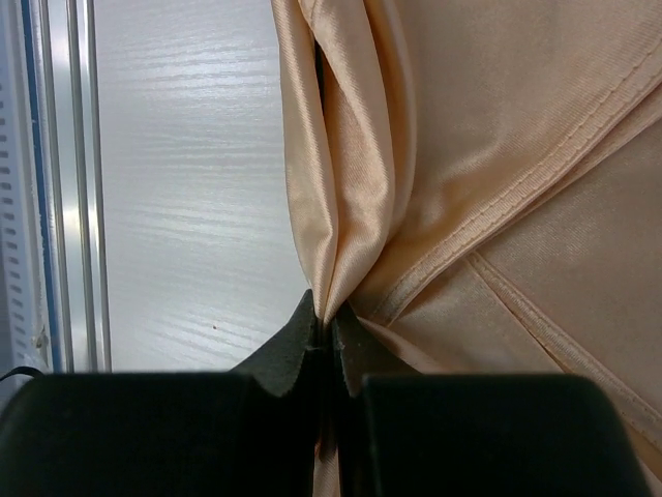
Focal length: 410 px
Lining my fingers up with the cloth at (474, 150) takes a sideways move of 4.4 centimeters right.
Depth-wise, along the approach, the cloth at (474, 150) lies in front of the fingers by 1.6 centimeters.
